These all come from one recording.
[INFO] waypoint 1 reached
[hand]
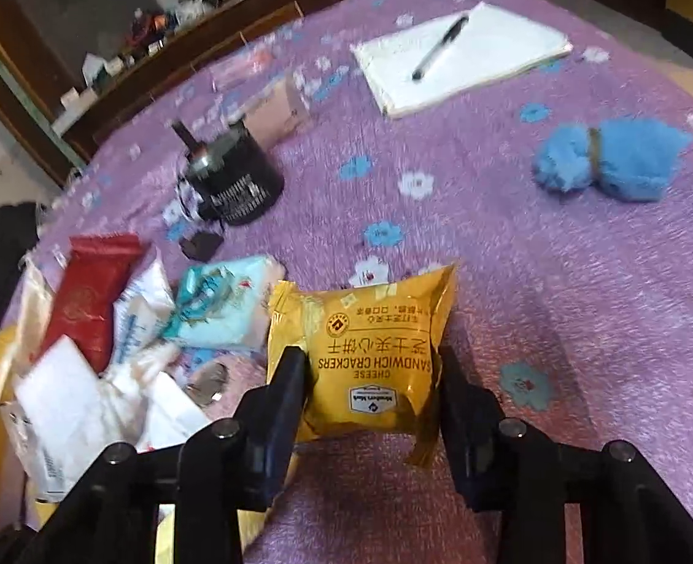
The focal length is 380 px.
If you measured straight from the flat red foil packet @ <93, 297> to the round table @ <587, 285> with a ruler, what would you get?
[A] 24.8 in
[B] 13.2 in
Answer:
[B]
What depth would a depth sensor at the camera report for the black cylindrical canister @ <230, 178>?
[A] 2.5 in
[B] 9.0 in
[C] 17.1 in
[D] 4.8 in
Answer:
[B]
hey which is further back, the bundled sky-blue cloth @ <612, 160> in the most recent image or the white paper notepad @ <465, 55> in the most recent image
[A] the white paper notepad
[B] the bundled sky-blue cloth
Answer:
[A]
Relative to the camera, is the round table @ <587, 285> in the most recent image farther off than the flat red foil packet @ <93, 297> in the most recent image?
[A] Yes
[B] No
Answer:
[B]
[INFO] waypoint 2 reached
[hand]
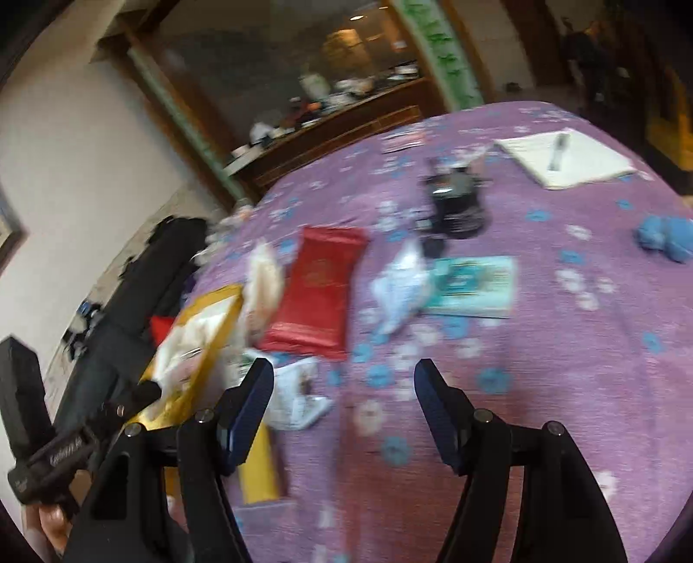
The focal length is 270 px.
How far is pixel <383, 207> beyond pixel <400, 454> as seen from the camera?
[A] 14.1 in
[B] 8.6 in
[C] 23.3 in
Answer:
[B]
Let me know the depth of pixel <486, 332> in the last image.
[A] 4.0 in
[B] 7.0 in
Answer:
[B]
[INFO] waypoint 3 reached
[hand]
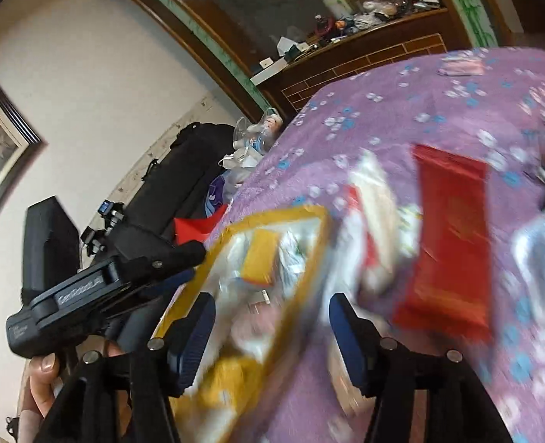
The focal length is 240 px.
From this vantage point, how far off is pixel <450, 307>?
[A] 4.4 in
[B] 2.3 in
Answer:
[A]
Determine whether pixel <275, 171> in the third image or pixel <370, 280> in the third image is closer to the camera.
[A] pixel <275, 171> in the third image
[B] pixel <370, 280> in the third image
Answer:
[B]
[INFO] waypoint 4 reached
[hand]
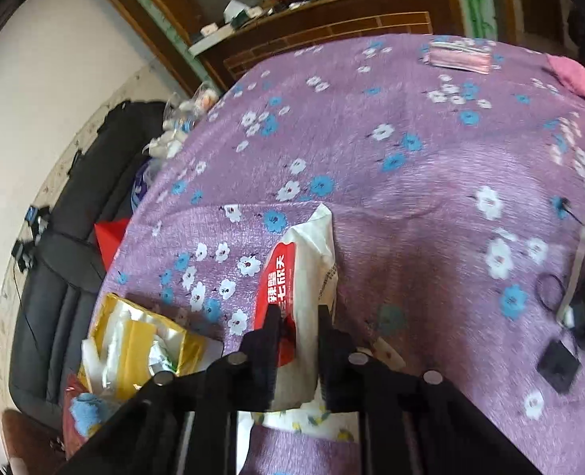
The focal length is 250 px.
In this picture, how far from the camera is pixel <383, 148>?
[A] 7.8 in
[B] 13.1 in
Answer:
[A]
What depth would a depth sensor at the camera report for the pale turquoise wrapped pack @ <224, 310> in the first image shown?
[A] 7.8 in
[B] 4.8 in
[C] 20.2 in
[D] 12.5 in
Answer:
[A]
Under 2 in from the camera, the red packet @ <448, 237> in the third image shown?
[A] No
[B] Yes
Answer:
[A]
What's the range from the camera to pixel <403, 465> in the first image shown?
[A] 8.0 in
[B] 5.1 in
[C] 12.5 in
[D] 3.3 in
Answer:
[B]
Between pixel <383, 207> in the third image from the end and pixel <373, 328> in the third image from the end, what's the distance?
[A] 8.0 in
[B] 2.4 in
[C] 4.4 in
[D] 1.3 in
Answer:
[A]
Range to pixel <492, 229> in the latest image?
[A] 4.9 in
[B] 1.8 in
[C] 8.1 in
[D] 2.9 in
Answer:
[A]
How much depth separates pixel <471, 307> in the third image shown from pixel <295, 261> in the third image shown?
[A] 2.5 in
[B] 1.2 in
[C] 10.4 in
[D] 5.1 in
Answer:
[D]
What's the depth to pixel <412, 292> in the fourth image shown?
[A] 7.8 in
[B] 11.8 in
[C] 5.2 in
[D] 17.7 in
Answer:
[C]
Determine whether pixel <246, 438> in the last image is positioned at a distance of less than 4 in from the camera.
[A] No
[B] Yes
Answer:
[A]
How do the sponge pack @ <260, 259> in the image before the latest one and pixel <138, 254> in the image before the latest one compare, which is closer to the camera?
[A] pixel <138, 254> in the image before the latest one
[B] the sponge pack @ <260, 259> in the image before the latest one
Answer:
[B]
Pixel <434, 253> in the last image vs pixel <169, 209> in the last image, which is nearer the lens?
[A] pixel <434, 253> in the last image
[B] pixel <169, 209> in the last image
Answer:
[A]
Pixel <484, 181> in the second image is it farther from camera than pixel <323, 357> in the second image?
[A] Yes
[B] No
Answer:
[A]
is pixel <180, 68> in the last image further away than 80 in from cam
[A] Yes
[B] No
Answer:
[B]
